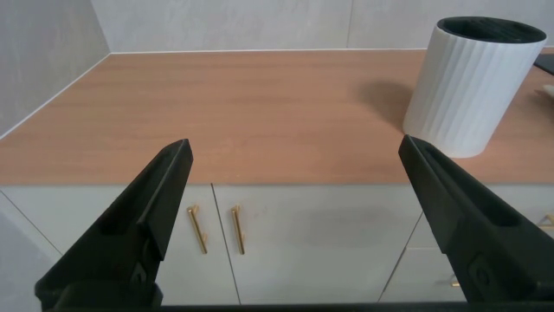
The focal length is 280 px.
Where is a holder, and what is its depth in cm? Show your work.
Pixel: (472, 82)
Edges: (425, 56), (511, 102)
Size in the image = √((511 − 425)² + (102 − 56)²) = 98 px
Physical size ≈ 14.7 cm
Distance from the camera = focal length × physical size ÷ size in the image = 280 × 14.7 ÷ 98 = 42.0 cm
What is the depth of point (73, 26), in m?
0.75
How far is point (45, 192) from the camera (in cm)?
50.6
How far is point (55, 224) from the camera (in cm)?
57.3
